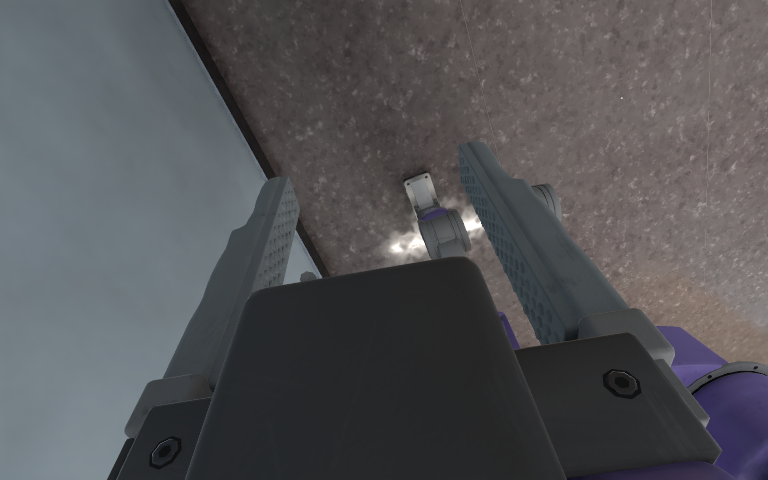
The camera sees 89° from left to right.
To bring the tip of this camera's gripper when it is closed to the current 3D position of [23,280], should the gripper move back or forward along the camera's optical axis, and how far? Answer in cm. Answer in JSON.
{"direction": "forward", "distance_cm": 20.0}

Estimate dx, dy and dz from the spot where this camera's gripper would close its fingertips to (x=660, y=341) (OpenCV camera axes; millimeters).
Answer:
(52, 44, -97)

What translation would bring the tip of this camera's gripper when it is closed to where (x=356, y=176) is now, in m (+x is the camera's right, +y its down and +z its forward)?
(-0.081, -0.169, 1.046)

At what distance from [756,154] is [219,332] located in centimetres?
175.9

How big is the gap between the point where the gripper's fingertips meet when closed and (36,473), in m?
0.385

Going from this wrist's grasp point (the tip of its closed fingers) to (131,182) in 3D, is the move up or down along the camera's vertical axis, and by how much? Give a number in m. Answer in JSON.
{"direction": "up", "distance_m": 0.056}

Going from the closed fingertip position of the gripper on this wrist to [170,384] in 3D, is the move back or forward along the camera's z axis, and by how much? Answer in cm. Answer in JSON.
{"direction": "back", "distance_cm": 8.8}

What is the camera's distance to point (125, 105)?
0.614 m

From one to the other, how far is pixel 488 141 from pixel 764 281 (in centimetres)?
131.0

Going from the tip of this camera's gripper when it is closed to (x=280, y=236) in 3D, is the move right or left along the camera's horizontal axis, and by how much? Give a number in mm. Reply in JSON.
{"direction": "left", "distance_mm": 33}

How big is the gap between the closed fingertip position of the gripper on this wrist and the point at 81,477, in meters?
0.404

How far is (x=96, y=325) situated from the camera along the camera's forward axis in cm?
42.4

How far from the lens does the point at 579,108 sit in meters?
1.171

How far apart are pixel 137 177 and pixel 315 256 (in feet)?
2.397

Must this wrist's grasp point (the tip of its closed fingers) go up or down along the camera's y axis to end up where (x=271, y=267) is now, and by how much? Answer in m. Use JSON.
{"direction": "down", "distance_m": 0.035}

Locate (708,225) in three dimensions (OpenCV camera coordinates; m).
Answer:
(1.153, -0.052, 1.403)

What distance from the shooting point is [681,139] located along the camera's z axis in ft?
4.079

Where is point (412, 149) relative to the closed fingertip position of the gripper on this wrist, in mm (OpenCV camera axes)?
(89, -246, 1021)

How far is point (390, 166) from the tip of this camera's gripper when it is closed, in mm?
1059

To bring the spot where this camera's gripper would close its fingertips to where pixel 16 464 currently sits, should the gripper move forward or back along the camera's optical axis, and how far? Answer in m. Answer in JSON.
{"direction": "forward", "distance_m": 0.144}
